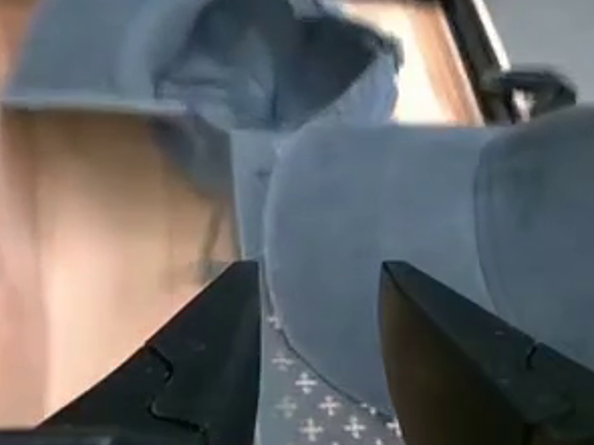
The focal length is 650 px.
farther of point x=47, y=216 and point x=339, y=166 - point x=47, y=216
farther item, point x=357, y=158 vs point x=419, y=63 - point x=419, y=63
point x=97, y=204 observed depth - 405 millimetres
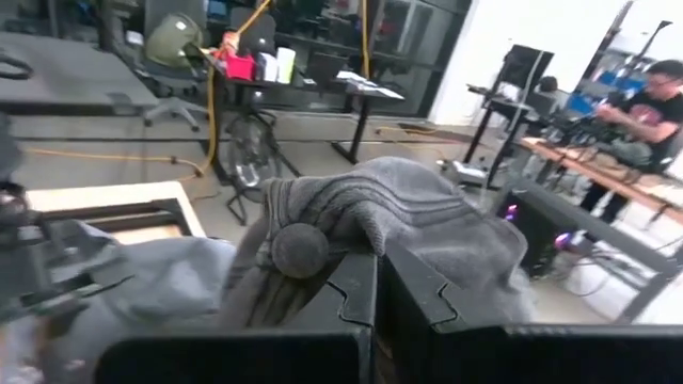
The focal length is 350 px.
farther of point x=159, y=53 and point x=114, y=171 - point x=159, y=53
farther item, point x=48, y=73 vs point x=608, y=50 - point x=608, y=50
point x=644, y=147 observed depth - 2282 millimetres
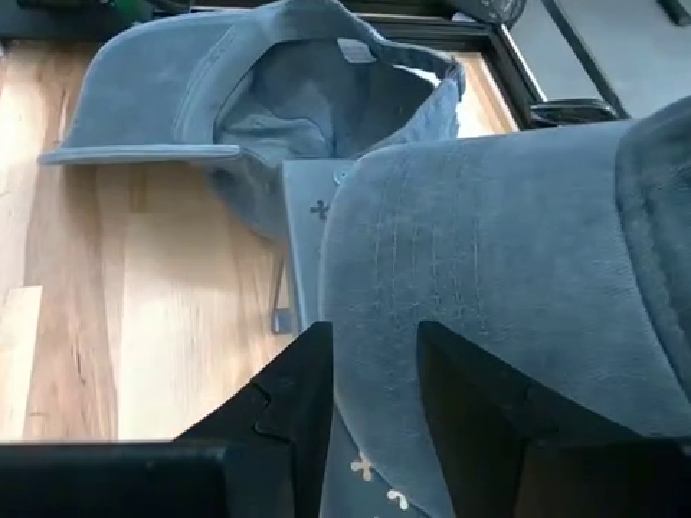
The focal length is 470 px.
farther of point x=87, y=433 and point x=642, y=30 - point x=642, y=30
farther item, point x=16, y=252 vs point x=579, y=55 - point x=579, y=55
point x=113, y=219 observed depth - 295 millimetres
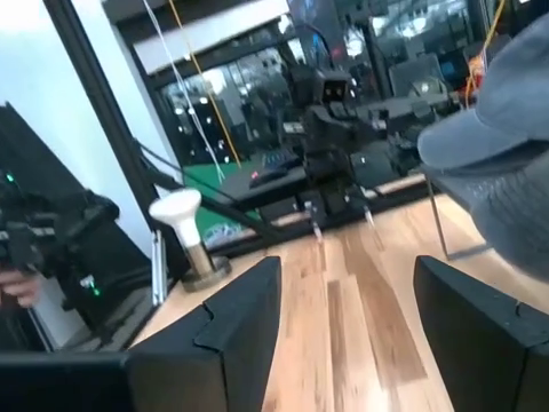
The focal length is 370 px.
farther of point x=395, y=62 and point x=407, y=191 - point x=395, y=62
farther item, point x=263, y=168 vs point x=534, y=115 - point x=263, y=168
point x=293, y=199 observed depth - 1138 millimetres
